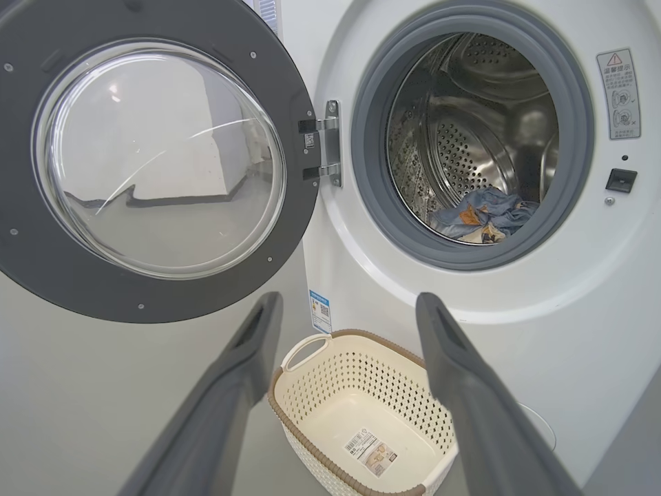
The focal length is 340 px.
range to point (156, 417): 24.5 in
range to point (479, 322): 18.3 in
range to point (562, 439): 17.1 in
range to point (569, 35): 11.7 in
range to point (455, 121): 27.4 in
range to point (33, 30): 12.2 in
